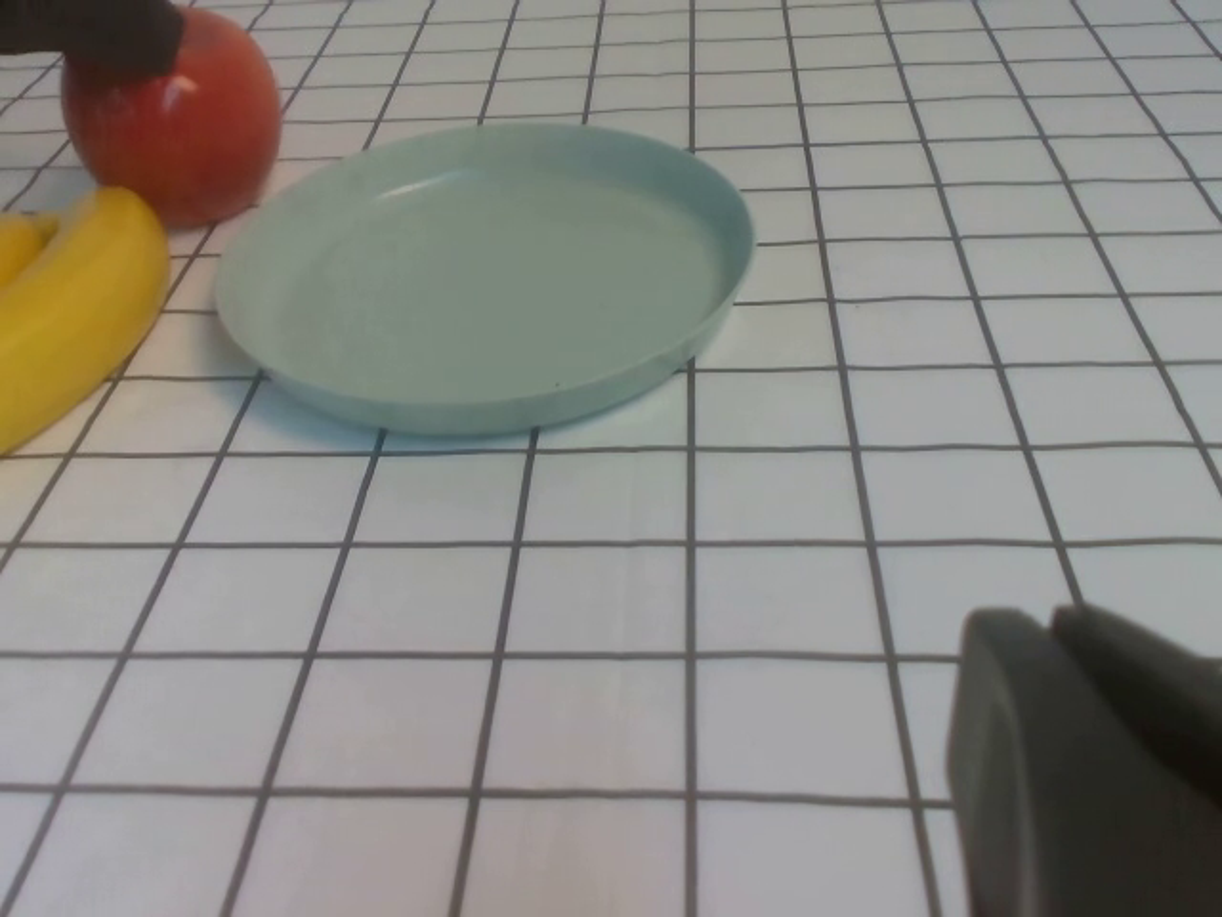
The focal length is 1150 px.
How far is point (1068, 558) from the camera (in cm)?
30.4
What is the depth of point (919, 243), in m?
0.427
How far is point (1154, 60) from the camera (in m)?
0.536
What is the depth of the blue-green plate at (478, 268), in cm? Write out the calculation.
Actual size ≈ 18.2 cm
Edge pixels: (222, 321), (754, 239)
Size in pixels = √((754 − 222)² + (321 − 239)²) = 538 px
Distance from the camera = focal length × actual size / size in pixels = 1150 × 18.2 / 538 = 38.9 cm
